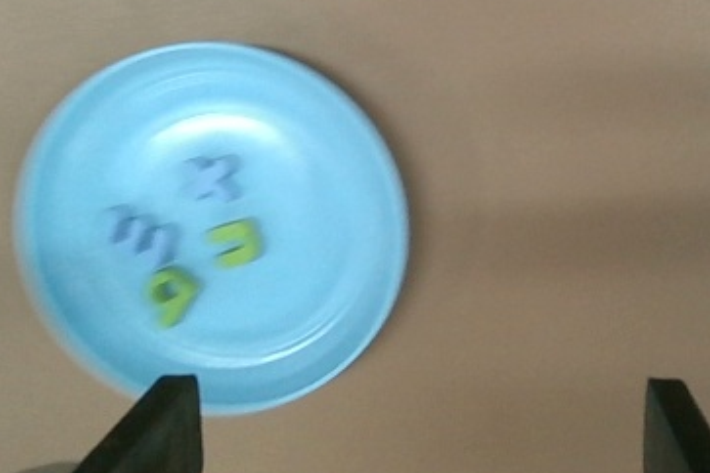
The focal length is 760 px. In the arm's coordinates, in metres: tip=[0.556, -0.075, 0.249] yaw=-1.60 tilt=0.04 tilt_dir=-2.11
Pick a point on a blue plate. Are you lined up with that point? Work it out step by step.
Blue plate: at (214, 204)
Where the gripper would land: (435, 198)
Error right in the picture ≈ -0.120 m
Error up in the picture ≈ 0.000 m
Picture right, in the arm's axes = (cos(yaw), sin(yaw)) = (cos(-1.60), sin(-1.60)) = (-0.029, -1.000)
Picture up, in the arm's axes = (-sin(yaw), cos(yaw)) = (1.000, -0.029)
Move = error right × picture right + error up × picture up = -0.120 × (-0.029, -1.000) + 0.000 × (1.000, -0.029) = (0.003, 0.120) m
Target = tip + move = (0.556, -0.075) + (0.003, 0.120) = (0.559, 0.045) m
Distance to move = √(0.003² + 0.120²) = 0.120 m
Lined up (within 0.02 m)? 0.120 ≥ 0.02, so no
